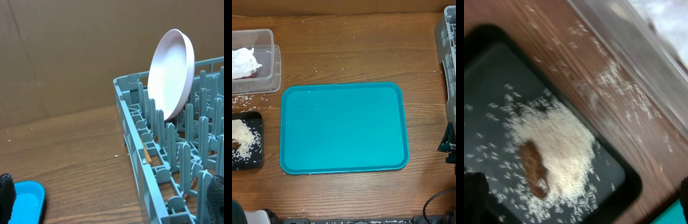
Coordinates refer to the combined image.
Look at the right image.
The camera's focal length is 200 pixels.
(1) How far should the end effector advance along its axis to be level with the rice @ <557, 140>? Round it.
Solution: 15 cm.
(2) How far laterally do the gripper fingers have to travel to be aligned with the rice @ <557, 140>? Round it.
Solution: Left 4 cm.
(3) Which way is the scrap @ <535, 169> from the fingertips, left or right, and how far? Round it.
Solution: Left 7 cm.
